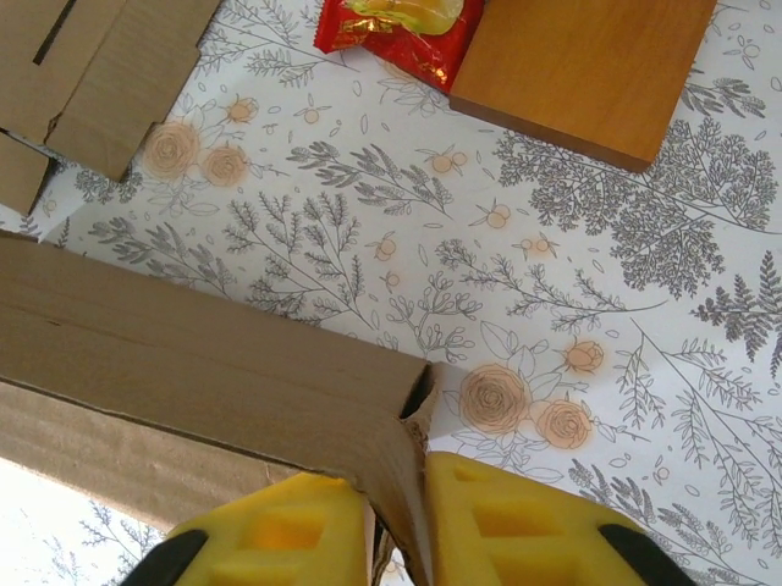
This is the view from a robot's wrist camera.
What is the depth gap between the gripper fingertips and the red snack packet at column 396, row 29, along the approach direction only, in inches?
10.0
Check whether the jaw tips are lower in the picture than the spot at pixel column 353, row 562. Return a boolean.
false
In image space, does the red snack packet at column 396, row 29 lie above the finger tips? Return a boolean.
true
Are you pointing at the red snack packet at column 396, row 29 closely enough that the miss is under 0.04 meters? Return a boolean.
false
